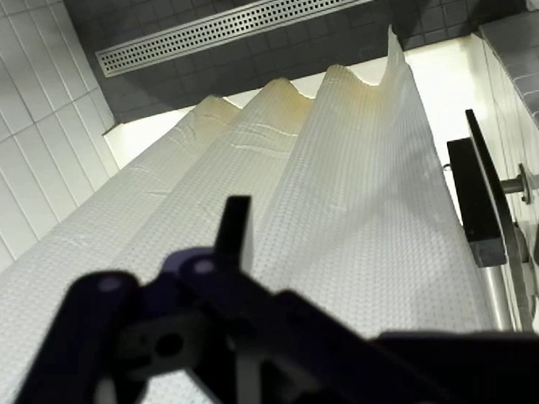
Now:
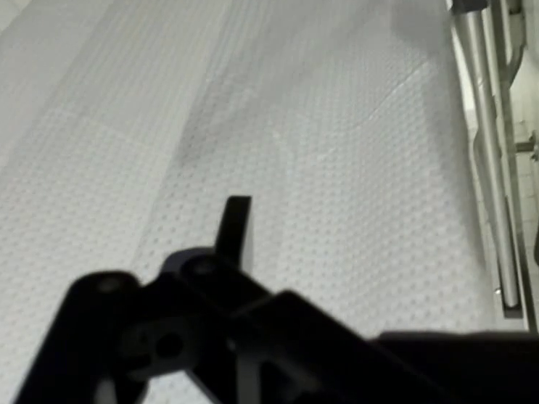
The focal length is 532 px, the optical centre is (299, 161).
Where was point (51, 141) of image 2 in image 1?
hidden
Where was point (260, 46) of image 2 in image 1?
hidden
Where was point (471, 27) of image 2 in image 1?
[487, 283]
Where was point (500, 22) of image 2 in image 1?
[517, 281]
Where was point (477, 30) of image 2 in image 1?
[494, 286]
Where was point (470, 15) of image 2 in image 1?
[485, 271]
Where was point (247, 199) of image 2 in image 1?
on the gripper
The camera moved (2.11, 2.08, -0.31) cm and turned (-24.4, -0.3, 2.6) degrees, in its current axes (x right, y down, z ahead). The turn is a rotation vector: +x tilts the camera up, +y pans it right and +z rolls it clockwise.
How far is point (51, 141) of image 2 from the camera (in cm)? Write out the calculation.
Same point in image 1: hidden, so can't triangulate
Depth: about 51.0 cm
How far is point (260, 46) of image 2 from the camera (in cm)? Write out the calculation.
Same point in image 1: hidden, so can't triangulate
Depth: about 50.5 cm
